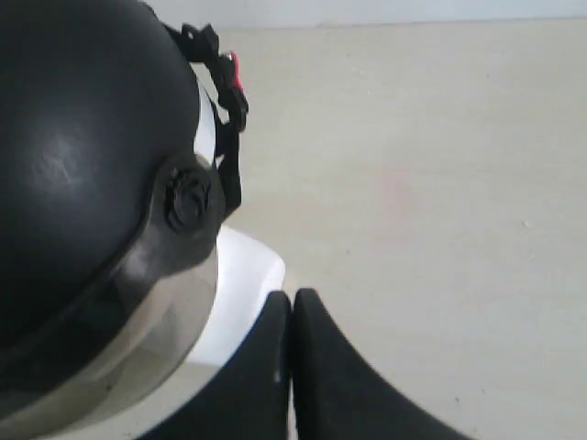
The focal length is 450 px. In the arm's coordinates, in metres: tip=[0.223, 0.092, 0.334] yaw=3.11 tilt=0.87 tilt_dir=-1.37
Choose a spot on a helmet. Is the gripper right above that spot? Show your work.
Helmet: at (83, 137)
Where the gripper would land: (379, 407)
Offset right in the image ≈ -0.086 m
Offset up in the image ≈ 0.076 m
Image right, in the arm's axes = (cos(yaw), sin(yaw)) = (cos(3.11), sin(3.11)) = (-1.000, 0.032)
Image up, in the arm's axes = (-sin(yaw), cos(yaw)) = (-0.032, -1.000)
Move = offset right · image right + offset up · image up = -0.086 · (-1.000, 0.032) + 0.076 · (-0.032, -1.000) = (0.084, -0.079) m
Target = tip + move = (0.223, 0.092) + (0.084, -0.079) = (0.307, 0.013) m
Distance to move = √(0.084² + (-0.079)²) = 0.115 m
Lined up (within 0.02 m)? 0.115 ≥ 0.02, so no
